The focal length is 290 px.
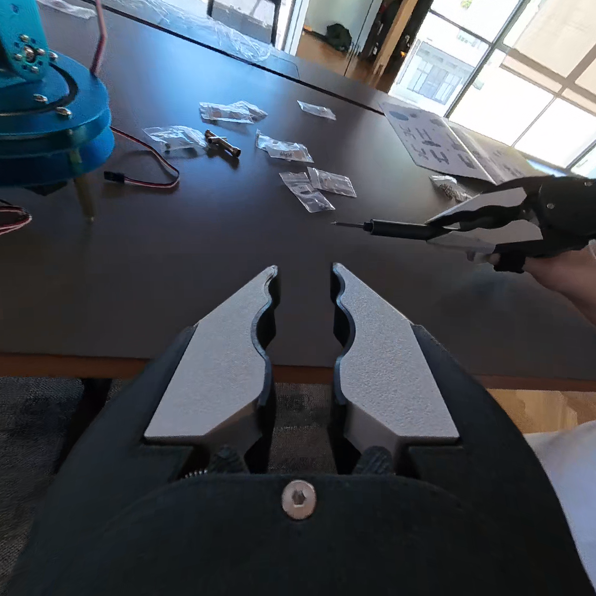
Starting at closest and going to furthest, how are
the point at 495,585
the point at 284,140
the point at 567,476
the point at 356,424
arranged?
the point at 495,585
the point at 356,424
the point at 567,476
the point at 284,140

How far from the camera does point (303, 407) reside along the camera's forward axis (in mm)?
1254

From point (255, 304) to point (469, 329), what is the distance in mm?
258

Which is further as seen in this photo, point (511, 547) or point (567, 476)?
point (567, 476)

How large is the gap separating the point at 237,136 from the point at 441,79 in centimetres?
418.9

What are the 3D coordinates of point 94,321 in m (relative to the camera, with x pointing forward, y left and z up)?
(0.179, 0.120, -0.014)

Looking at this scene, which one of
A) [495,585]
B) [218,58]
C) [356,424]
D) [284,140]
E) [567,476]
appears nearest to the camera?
[495,585]

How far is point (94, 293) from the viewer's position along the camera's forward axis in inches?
7.45

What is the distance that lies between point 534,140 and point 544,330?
17.348ft

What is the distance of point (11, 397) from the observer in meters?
0.976

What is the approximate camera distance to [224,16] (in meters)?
1.938

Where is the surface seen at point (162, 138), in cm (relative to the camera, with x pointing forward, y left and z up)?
(30.6, 13.8, 16.4)

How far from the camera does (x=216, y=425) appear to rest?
67 millimetres

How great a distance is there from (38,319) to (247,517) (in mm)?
184

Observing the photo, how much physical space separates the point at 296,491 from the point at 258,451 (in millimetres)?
375

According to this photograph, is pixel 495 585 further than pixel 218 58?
No

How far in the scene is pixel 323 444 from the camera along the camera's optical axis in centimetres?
119.1

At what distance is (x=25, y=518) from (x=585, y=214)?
52.97 inches

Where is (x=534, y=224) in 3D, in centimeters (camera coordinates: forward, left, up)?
(27.9, -23.2, 7.2)

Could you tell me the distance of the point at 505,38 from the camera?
305.4 centimetres

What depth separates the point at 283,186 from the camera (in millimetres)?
330

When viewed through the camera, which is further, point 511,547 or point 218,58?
point 218,58

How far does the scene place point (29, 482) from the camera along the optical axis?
881 millimetres
